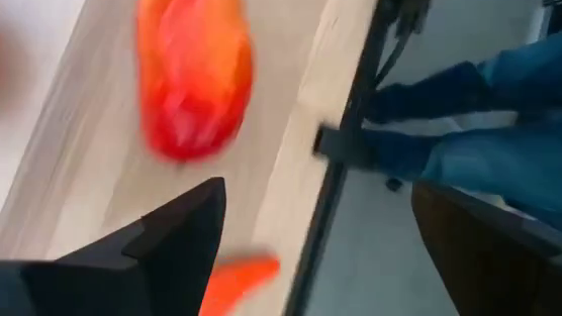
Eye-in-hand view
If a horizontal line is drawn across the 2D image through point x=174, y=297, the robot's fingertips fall above it.
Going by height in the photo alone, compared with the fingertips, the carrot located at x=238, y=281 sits lower.
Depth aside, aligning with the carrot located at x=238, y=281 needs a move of 1.6in left and 3.8in down.
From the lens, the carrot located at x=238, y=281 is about 7.9in away.
